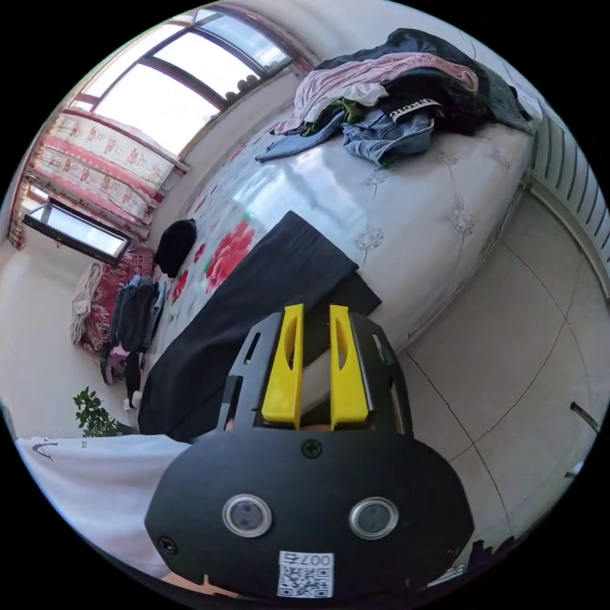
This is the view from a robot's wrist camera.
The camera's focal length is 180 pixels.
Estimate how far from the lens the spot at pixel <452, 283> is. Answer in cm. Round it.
It's 20 centimetres away.
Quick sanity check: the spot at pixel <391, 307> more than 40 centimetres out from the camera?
no
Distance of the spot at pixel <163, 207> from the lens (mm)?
The camera is 1524 millimetres from the spot at pixel <163, 207>.
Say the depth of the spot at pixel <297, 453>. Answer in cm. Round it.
It's 4 centimetres away.
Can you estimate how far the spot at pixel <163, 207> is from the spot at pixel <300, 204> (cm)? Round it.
Close to 227 centimetres.
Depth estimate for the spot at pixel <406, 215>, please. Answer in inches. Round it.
That's 8 inches.
